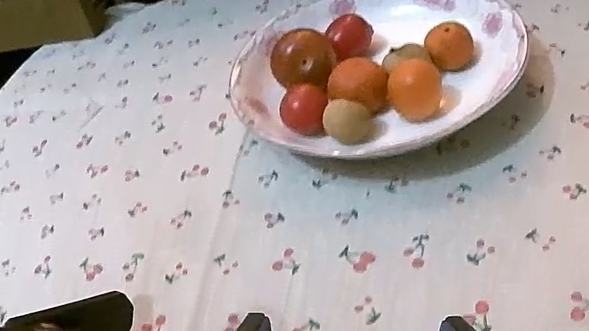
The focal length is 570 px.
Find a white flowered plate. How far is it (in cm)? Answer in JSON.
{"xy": [401, 8], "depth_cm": 38.8}
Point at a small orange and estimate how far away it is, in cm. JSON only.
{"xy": [414, 87], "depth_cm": 30.3}
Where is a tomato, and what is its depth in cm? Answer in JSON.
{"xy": [350, 35], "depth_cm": 35.6}
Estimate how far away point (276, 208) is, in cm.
30.5
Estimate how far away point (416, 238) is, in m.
0.272
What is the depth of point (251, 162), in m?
0.332
